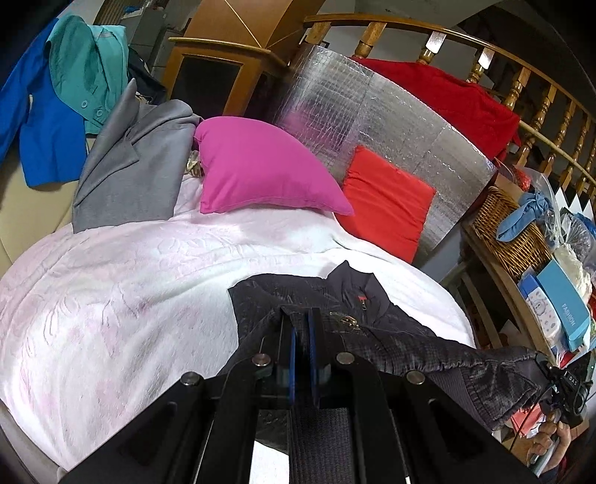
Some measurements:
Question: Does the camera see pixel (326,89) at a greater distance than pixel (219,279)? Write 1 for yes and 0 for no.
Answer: 1

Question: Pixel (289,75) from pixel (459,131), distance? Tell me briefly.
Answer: As the crow flies, pixel (289,75) to pixel (459,131) is 28.6 inches.

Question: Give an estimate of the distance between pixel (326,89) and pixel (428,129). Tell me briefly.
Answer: The straight-line distance between pixel (326,89) and pixel (428,129) is 17.0 inches.

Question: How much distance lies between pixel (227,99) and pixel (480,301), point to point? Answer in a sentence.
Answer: A straight line from pixel (227,99) to pixel (480,301) would be 53.1 inches long.

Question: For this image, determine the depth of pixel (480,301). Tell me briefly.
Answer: Pixel (480,301) appears at a camera distance of 32.3 inches.

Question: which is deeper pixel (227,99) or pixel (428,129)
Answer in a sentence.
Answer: In terms of distance to the camera, between pixel (227,99) and pixel (428,129) the larger belongs to pixel (428,129).

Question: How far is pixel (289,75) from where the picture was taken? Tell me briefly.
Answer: The depth of pixel (289,75) is 26.8 inches.

